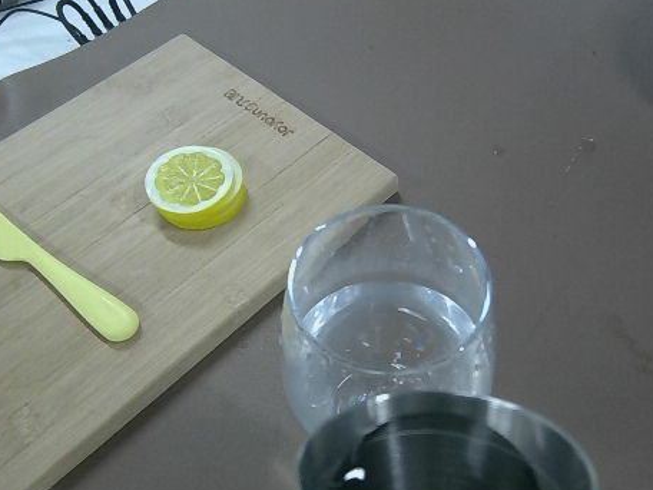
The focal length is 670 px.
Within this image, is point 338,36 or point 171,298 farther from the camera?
point 338,36

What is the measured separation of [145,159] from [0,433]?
20.8 centimetres

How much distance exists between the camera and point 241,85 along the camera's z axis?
534 millimetres

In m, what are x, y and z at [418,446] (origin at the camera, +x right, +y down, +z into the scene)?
(0.027, 0.059, 0.189)

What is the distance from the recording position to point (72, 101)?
533 millimetres

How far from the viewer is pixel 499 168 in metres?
0.487

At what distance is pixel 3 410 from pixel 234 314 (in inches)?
5.38

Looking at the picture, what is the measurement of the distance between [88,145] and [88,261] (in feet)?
0.350

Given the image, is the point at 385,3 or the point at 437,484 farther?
the point at 385,3

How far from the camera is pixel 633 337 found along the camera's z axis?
0.397 metres

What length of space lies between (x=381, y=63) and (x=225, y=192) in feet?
0.670

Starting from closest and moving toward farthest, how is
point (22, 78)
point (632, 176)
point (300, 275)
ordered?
point (300, 275) → point (632, 176) → point (22, 78)

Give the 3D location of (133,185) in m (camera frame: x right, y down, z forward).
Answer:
(-0.133, -0.041, 0.476)

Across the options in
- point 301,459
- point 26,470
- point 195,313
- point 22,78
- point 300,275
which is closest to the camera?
point 301,459

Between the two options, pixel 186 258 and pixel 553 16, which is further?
pixel 553 16

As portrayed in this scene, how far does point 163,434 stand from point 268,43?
0.350m

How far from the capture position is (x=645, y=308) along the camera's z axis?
0.409 meters

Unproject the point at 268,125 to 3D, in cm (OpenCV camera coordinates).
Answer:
(-4.3, -8.8, 50.5)

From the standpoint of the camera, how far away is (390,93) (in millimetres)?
543

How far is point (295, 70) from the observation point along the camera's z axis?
565mm

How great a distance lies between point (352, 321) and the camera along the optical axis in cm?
23.2

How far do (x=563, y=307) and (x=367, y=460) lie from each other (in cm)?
26.6

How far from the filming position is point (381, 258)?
0.749ft
